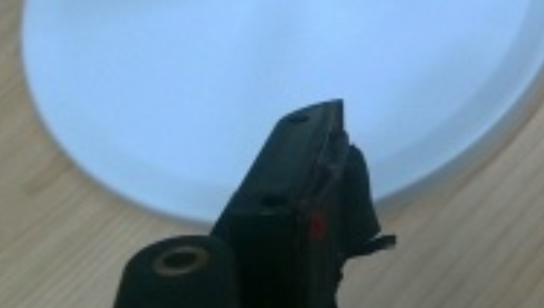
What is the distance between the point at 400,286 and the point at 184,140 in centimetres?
8.7

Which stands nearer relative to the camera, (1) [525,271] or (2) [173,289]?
(2) [173,289]

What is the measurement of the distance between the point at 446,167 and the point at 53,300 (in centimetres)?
13.6

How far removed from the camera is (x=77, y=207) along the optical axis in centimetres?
23.9

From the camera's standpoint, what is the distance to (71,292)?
227mm

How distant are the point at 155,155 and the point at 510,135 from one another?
4.67 inches

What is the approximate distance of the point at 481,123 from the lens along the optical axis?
19.1 centimetres

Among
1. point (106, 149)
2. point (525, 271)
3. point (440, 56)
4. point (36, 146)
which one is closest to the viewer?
point (525, 271)

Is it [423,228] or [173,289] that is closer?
[173,289]

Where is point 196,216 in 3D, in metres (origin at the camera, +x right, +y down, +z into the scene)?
(-0.022, 0.020, 0.209)

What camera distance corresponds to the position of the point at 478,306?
182 millimetres

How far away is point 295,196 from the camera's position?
0.080m

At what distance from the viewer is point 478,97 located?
7.69 inches

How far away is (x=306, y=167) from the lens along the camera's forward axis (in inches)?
3.43

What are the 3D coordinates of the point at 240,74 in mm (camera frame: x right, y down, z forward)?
(-10, -28, 228)

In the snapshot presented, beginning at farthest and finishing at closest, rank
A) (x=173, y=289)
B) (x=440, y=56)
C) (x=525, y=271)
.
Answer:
(x=440, y=56) > (x=525, y=271) > (x=173, y=289)

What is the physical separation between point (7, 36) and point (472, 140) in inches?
7.68

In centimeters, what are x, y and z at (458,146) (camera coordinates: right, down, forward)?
(5.8, -0.2, 19.1)

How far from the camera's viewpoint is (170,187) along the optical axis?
8.52 inches

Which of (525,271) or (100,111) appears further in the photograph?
(100,111)

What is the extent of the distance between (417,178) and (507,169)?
31 millimetres

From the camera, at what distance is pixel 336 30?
8.79 inches
